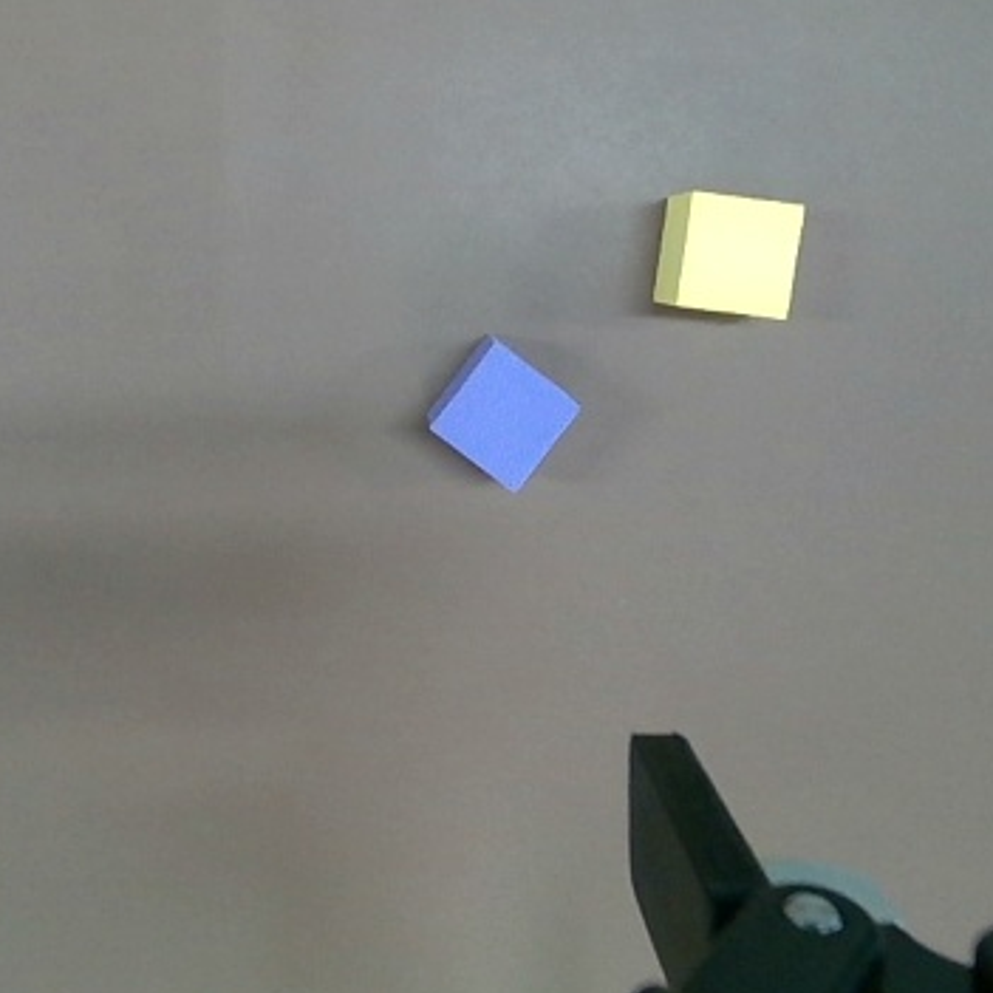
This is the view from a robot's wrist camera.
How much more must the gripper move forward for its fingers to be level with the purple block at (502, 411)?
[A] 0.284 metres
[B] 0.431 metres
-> B
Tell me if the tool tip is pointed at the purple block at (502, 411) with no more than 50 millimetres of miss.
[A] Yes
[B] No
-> B
